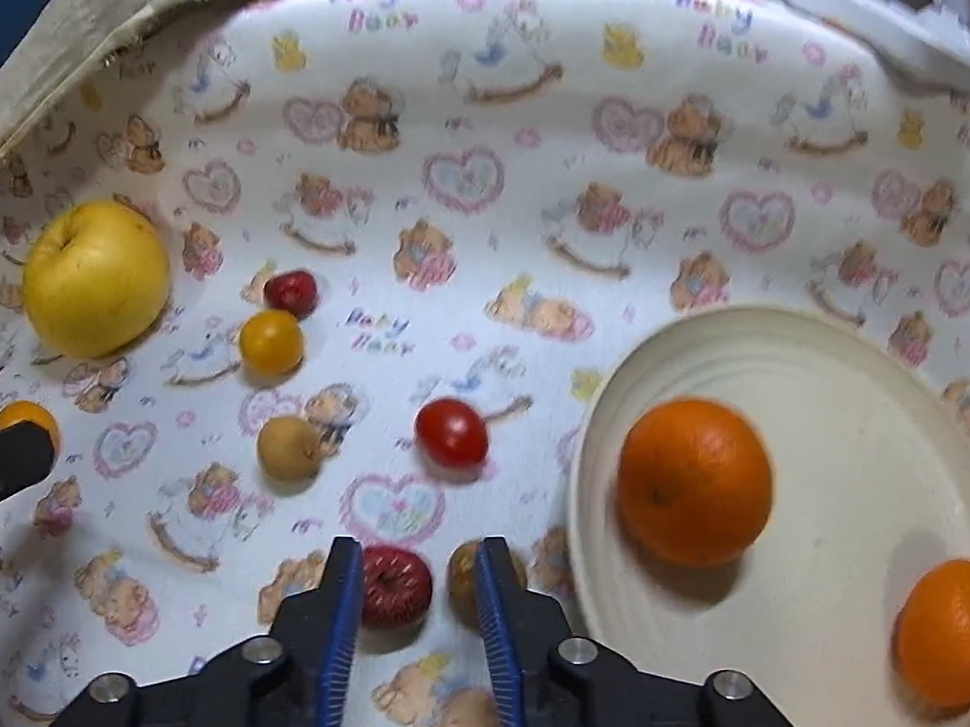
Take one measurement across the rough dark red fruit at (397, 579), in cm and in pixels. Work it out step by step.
True span ≈ 2.4 cm
Endpoints: (396, 629), (398, 547)
Apparent span = sqrt((398 - 396)^2 + (629 - 547)^2) = 82 px
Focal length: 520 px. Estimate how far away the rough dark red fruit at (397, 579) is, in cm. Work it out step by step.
Depth = focal length * true span / apparent span = 520 * 2.4 / 82 = 15.2 cm
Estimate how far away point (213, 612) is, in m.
0.159
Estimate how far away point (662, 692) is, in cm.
7.0
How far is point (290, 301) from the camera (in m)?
0.232
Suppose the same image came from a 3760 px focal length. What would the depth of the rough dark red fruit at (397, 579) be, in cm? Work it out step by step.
Depth = focal length * true span / apparent span = 3760 * 2.4 / 82 = 110.0 cm
